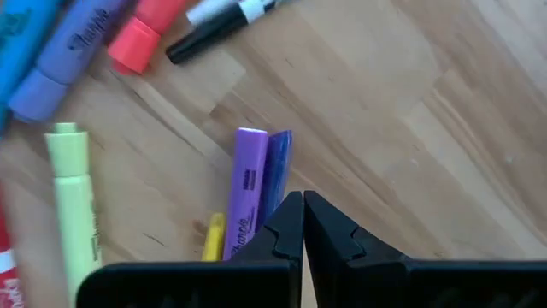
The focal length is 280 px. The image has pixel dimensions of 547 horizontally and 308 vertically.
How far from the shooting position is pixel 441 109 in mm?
174

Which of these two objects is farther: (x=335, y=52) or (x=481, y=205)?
(x=481, y=205)

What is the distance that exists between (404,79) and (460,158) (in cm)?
6.5

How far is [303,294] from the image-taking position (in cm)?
18.5

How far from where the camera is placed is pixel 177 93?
159 millimetres

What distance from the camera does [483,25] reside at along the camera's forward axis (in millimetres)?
168

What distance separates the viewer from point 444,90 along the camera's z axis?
0.565 feet

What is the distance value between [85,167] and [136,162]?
26mm

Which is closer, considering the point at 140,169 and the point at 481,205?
the point at 140,169

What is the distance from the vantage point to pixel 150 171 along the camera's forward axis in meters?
0.17

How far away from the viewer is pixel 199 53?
0.513ft

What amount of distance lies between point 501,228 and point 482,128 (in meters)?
0.07

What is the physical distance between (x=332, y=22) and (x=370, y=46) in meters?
0.03

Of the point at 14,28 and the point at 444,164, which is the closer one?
the point at 14,28

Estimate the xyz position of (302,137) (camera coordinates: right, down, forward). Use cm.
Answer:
(1.4, -1.1, 16.9)

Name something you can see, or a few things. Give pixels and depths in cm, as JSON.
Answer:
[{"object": "purple marker", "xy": [246, 188], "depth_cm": 15.4}, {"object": "blue marker", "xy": [275, 175], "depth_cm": 16.1}]

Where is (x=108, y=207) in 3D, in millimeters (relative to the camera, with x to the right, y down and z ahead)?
(-103, 32, 166)

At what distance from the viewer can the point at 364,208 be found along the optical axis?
0.18m
